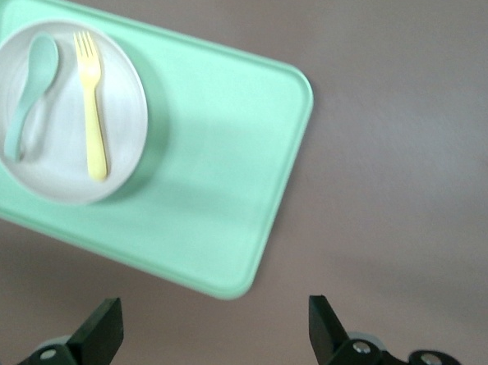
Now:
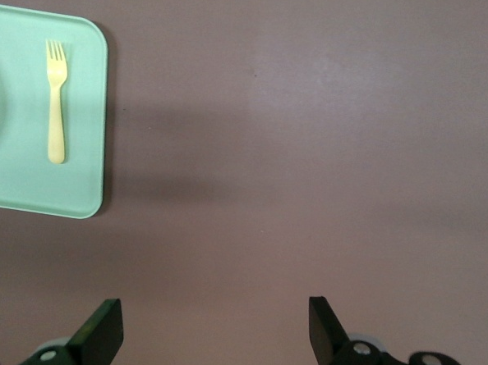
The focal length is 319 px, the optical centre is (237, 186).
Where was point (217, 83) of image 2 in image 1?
[436, 168]
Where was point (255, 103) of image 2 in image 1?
[481, 201]
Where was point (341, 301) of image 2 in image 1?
out of view
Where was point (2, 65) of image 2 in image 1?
[177, 104]
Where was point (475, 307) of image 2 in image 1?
out of view
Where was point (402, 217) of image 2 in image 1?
out of view
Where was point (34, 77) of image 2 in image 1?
[210, 124]
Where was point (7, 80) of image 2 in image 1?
[177, 122]
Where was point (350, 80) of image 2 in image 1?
out of view
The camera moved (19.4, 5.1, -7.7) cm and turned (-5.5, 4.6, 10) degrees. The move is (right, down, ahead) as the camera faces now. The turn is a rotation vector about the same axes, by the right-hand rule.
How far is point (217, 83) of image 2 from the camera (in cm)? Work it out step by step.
In image 1: (436, 168)
Lens distortion: small
With the camera's turn undone = (436, 168) rotated by (5.5, -4.6, -10) degrees = (396, 107)
Shift in x = 396 - 217 = 179 px
Pixels from centre = 396 - 237 = 159 px
Depth = (focal length × move right - pixels from centre × move ahead) / shift = (319 × 19.4 - 159 × (-7.7)) / 179 = (6188.6 - (-1224.3)) / 179 = 7412.9 / 179 = 41.4 cm
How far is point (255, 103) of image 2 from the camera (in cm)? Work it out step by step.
In image 1: (481, 201)
Lens distortion: small
With the camera's turn undone = (481, 201) rotated by (5.5, -4.6, -10) degrees = (440, 132)
Shift in x = 440 - 255 = 185 px
Pixels from centre = 440 - 237 = 203 px
Depth = (focal length × move right - pixels from centre × move ahead) / shift = (319 × 19.4 - 203 × (-7.7)) / 185 = (6188.6 - (-1563.1)) / 185 = 7751.7 / 185 = 41.9 cm
